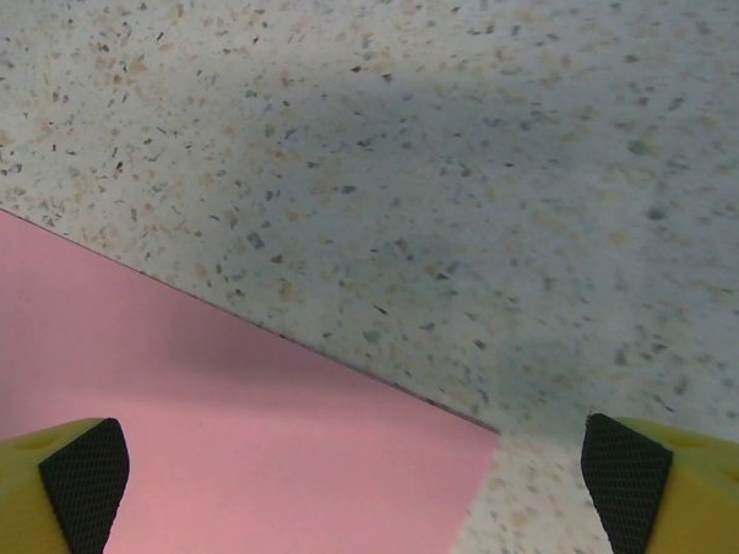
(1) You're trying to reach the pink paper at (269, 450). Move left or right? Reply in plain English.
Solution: Relative to the gripper, the pink paper at (269, 450) is on the left.
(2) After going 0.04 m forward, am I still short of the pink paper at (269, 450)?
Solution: no
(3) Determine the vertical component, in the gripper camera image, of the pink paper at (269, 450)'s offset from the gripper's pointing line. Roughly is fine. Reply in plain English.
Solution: According to the wrist camera, the pink paper at (269, 450) sits relative to the claw's center line at 0.03 m down.
